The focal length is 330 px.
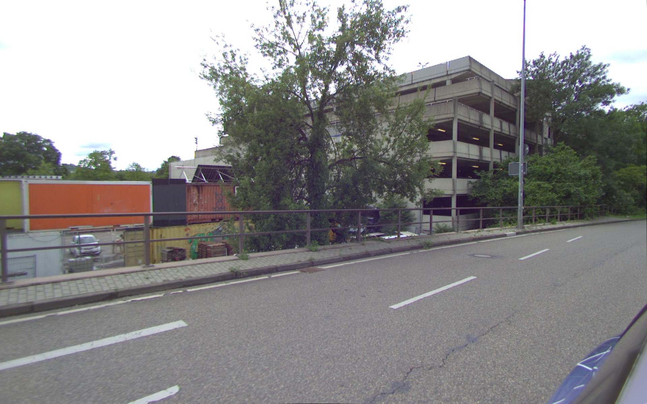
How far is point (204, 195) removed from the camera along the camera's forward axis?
23258 mm

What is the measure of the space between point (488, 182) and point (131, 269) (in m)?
26.3

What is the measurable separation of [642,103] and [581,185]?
34.2 meters

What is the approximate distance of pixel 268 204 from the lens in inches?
398

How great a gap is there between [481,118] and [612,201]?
58.5 feet

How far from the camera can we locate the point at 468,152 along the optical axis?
2702 cm

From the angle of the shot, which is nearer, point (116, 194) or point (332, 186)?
point (332, 186)

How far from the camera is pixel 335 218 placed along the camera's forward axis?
45.2 ft

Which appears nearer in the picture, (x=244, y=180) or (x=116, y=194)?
(x=244, y=180)

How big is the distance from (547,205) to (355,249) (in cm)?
1982

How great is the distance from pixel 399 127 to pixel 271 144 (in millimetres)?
5151

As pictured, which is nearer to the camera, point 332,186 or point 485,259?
point 485,259

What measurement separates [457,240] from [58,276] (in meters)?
19.9

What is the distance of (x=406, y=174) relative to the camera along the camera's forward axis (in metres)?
12.9

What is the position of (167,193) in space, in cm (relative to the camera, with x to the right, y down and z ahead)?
(-974, -27, 2155)

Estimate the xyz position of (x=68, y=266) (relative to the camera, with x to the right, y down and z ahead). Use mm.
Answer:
(-14934, 3956, 19971)

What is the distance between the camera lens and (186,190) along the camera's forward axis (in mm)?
22411

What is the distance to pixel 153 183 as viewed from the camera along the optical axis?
20958 millimetres

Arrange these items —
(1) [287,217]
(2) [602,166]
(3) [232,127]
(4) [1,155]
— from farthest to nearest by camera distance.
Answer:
(4) [1,155]
(2) [602,166]
(3) [232,127]
(1) [287,217]

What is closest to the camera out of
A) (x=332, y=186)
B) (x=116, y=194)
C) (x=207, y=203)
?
(x=332, y=186)

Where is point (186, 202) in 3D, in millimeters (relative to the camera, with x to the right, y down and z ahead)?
(-8860, 255, 22397)

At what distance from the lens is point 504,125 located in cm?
3266

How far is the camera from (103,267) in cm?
2282
